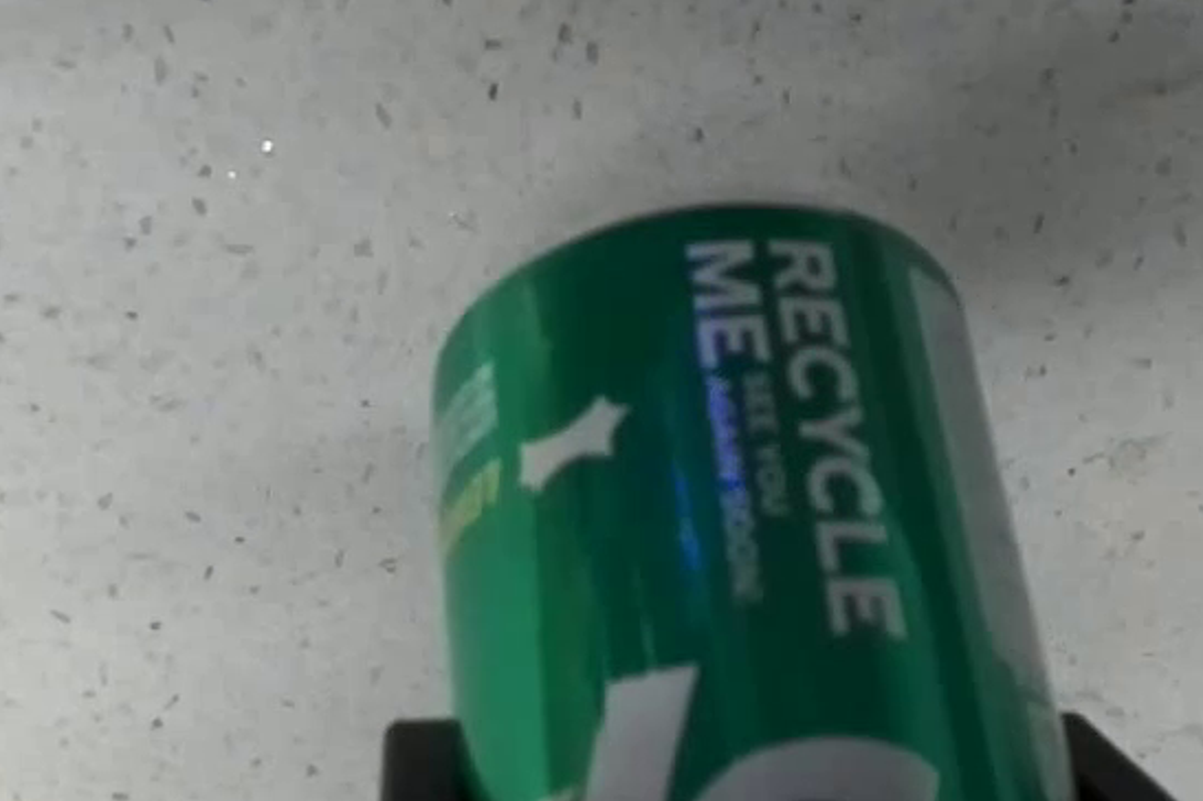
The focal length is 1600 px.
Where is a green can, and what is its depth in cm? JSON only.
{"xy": [746, 663], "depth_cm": 13.1}
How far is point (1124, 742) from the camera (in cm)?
35.2
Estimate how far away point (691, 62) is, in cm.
25.7
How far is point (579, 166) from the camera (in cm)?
26.4
